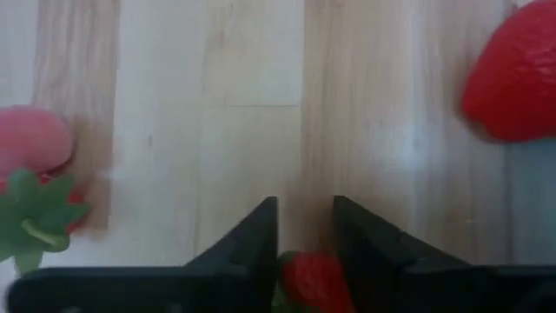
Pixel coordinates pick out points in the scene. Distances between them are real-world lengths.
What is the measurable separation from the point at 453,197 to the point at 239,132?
8.5cm

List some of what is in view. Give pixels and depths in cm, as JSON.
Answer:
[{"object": "small red strawberry", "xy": [312, 278], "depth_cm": 8.4}]

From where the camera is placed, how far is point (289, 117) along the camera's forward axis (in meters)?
0.115

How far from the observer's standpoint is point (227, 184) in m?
0.118

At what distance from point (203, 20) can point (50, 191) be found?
9.4 cm

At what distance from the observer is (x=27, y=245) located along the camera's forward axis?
0.104 m

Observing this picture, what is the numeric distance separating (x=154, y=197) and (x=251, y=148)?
4.9 centimetres

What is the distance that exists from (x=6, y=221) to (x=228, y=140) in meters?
0.084

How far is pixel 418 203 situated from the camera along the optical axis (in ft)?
0.336

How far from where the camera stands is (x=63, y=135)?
119 mm

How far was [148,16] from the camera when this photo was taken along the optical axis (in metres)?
0.129

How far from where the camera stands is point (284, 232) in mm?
110

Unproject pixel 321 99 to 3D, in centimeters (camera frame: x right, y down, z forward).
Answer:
(1.7, -2.4, 11.4)

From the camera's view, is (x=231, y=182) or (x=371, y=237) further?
(x=231, y=182)

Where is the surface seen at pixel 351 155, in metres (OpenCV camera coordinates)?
(0.028, -0.001, 0.108)

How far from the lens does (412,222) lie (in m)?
0.103

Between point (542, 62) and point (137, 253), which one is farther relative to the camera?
point (137, 253)

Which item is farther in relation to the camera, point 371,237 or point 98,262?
point 98,262
